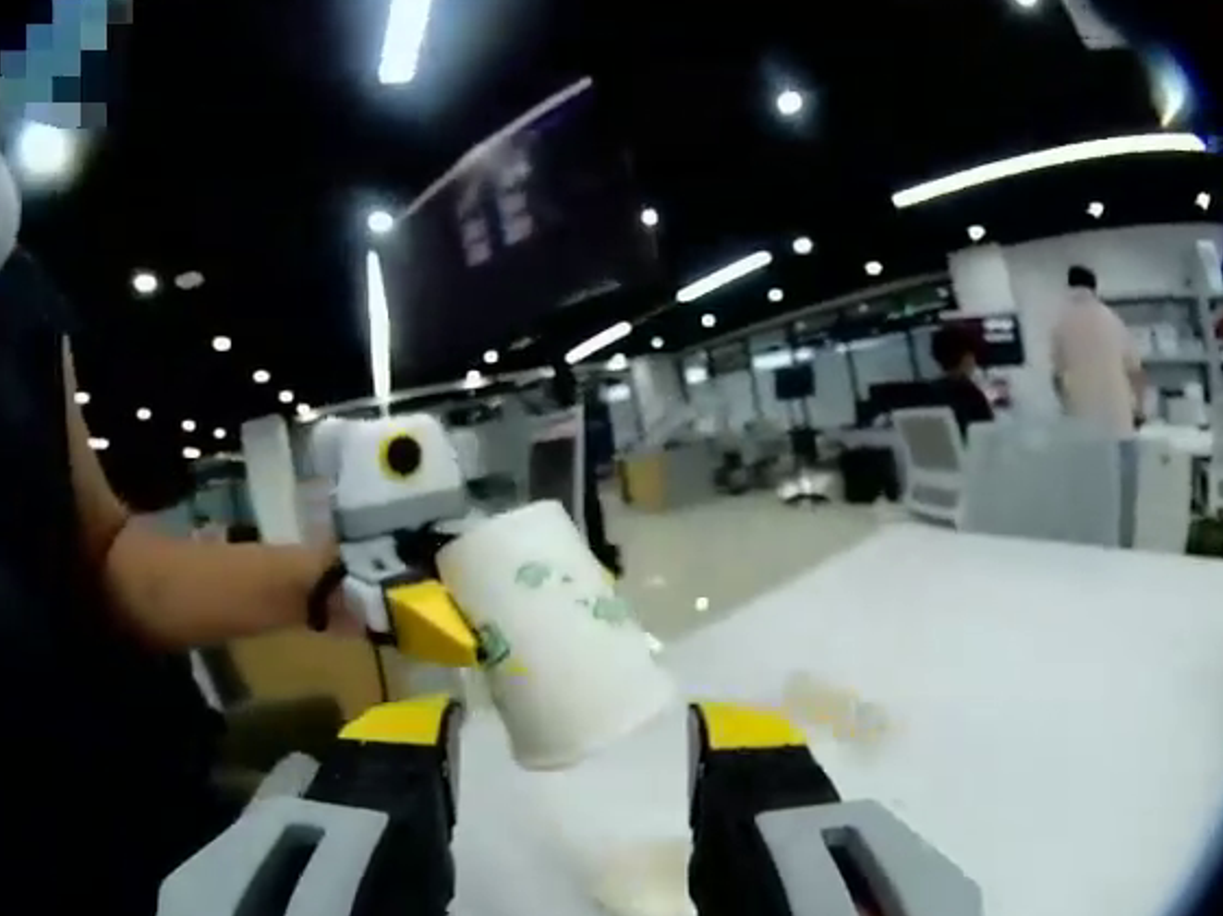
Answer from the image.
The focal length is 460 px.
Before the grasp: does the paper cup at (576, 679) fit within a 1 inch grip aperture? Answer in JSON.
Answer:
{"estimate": false}
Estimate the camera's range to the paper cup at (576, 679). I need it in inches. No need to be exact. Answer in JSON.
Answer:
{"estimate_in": 5}
